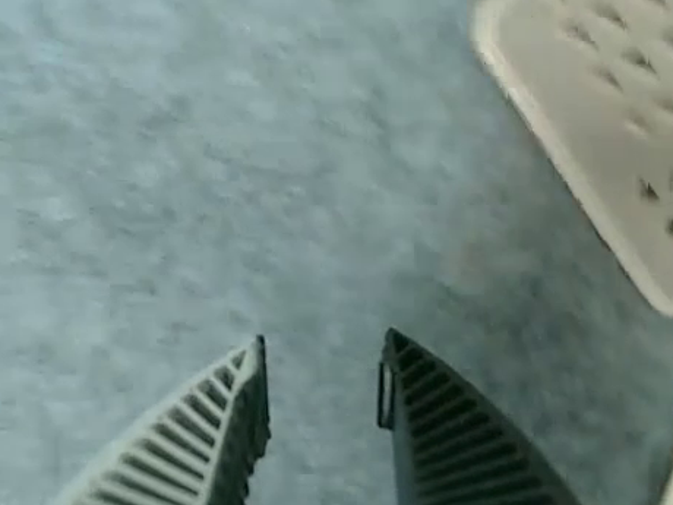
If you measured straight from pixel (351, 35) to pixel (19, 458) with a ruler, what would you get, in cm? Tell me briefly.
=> Measured in 3D, the distance from pixel (351, 35) to pixel (19, 458) is 17.9 centimetres.
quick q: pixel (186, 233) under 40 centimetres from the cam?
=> yes
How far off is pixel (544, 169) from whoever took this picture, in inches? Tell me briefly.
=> Measured from the camera, pixel (544, 169) is 9.5 inches away.
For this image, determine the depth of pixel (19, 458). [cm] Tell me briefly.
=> Pixel (19, 458) is at a depth of 21.1 centimetres.
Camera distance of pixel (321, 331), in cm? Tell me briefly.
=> The distance from the camera to pixel (321, 331) is 23.1 centimetres.
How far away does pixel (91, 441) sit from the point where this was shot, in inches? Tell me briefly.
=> Along the camera's viewing axis, pixel (91, 441) is 8.4 inches out.
